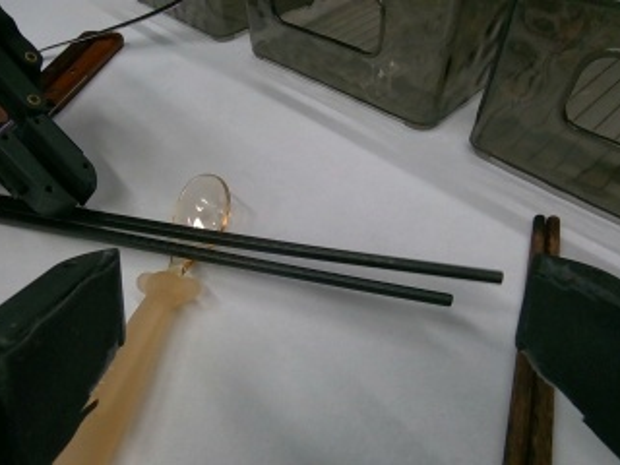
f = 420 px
**Between the point at (183, 322) and the point at (483, 431), which is nearer the lens? Answer in a sentence.**
Weighing the point at (483, 431) against the point at (183, 322) for camera distance, the nearer is the point at (483, 431).

**what is distance of the point at (479, 146) to the camera
Answer in a sentence.**
Along the camera's viewing axis, the point at (479, 146) is 21 cm out.

**what is distance of the point at (415, 190) to the camera
Answer in a sentence.**
From the viewpoint of this photo, the point at (415, 190) is 20 cm away.

**i need the depth for the point at (576, 33)
Answer in a sentence.**
The camera sees the point at (576, 33) at a depth of 15 cm.

**Give me the depth of the point at (541, 101). Answer in a sentence.**
The camera sees the point at (541, 101) at a depth of 18 cm.

**Estimate the distance between the camera and the point at (241, 405). Answer in a sentence.**
From where the picture was taken, the point at (241, 405) is about 14 cm away.

